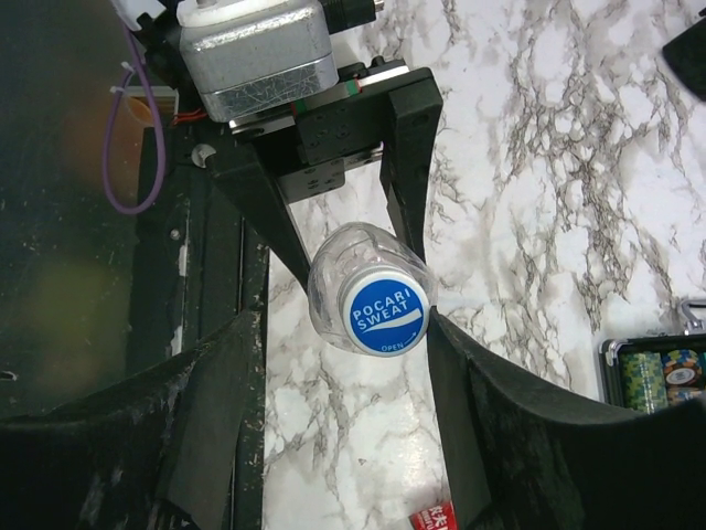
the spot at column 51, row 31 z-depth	0.55 metres
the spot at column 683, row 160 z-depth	0.53 metres
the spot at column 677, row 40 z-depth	0.53 metres
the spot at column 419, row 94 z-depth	0.18 metres
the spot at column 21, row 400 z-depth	0.48 metres
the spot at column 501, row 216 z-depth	0.52 metres
